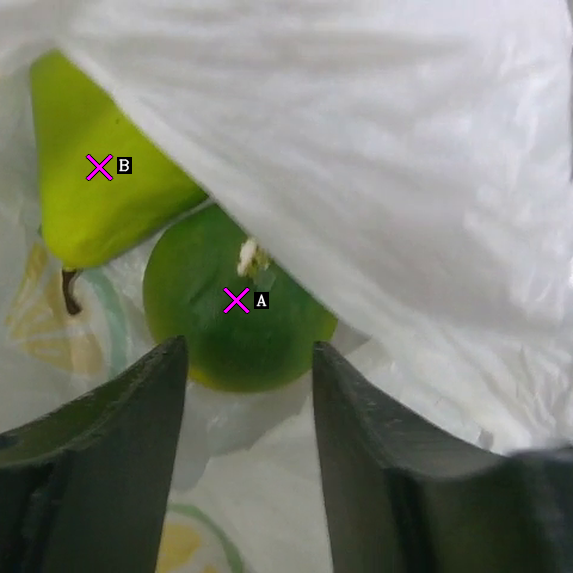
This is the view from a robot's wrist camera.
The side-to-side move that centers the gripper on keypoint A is 0.2 inches left.
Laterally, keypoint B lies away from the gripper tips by 2.1 inches left.
